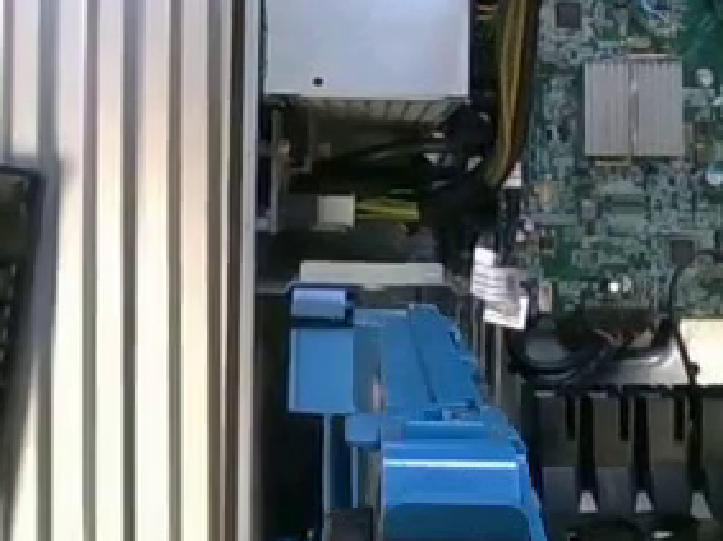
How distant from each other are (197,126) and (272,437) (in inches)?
7.27

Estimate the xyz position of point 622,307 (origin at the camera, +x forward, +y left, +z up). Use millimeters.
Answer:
(446, -115, -15)

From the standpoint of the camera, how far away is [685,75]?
440 mm

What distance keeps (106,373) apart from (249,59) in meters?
0.230

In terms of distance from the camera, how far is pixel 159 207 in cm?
47.0

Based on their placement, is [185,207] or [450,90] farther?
[185,207]

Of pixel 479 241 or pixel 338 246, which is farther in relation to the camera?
pixel 479 241

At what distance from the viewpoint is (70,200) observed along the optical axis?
0.470 meters

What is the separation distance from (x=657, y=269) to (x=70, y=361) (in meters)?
0.272

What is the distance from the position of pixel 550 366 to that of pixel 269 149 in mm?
183

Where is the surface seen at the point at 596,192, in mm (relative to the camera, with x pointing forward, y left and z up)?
(444, -104, 35)

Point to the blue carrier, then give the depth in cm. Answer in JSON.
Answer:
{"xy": [448, 537], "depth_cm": 11.1}

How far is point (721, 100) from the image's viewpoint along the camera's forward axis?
1.446ft

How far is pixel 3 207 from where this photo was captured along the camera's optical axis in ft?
1.442

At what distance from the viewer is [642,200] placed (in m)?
0.444

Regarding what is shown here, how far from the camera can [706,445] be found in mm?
378

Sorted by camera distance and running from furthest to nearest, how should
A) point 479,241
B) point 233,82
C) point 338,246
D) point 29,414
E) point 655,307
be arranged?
point 29,414 → point 655,307 → point 479,241 → point 338,246 → point 233,82

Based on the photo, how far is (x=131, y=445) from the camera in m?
0.482
